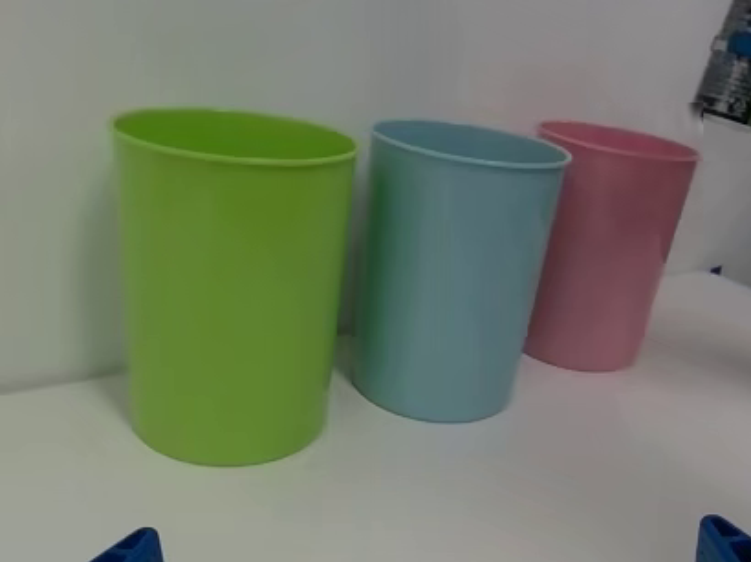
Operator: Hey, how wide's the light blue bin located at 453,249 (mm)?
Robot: Approx. 138 mm.
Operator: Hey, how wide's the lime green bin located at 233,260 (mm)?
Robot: Approx. 136 mm.
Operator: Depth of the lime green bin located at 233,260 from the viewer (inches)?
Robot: Approx. 17 in.
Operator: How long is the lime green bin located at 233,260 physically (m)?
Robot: Approx. 0.26 m.
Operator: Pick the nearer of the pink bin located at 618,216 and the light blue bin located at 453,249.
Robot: The light blue bin.
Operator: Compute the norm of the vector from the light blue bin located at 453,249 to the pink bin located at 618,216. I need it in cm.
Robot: Approx. 19 cm.
